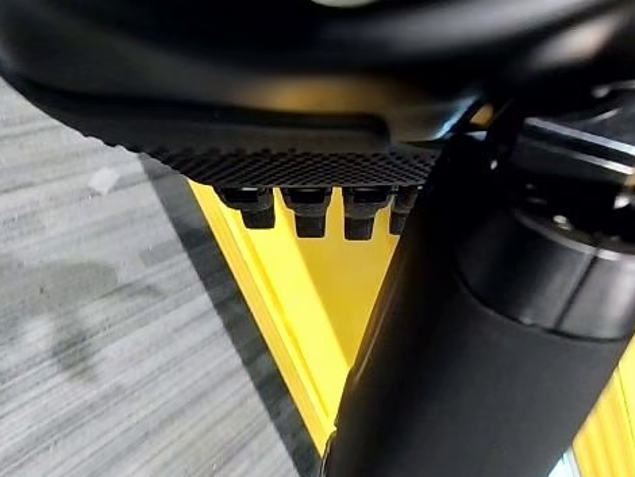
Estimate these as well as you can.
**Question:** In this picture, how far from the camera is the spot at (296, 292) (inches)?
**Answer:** 24.4 inches.

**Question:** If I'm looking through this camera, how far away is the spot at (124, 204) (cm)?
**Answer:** 70.2 centimetres.

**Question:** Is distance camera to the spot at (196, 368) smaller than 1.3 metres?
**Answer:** Yes.

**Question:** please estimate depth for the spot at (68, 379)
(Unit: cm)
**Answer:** 59.5 centimetres.

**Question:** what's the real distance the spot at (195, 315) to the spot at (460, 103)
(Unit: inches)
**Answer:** 29.4 inches.

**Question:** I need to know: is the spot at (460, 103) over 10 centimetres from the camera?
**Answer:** No.

